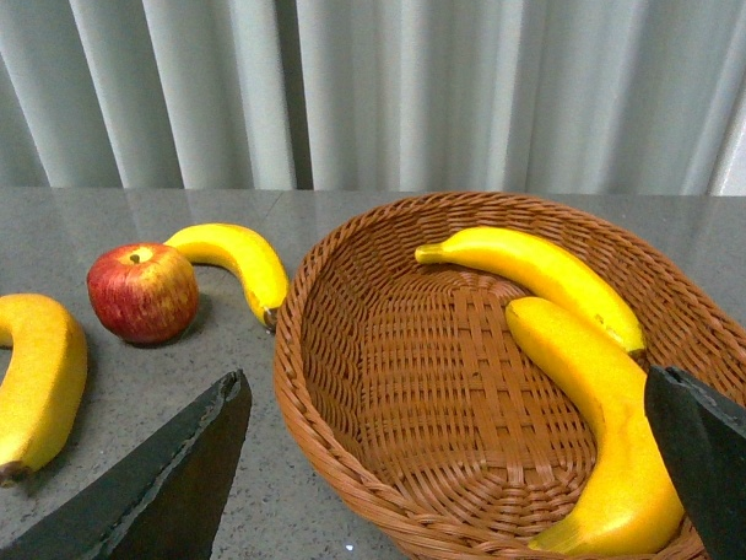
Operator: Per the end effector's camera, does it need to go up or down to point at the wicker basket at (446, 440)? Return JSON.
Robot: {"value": "down"}
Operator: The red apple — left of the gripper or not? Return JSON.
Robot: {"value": true}
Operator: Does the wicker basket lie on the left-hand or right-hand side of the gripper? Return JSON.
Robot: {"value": "right"}
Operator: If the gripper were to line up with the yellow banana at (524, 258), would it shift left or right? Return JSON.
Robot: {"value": "right"}
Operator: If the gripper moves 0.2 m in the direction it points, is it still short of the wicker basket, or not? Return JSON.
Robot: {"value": false}
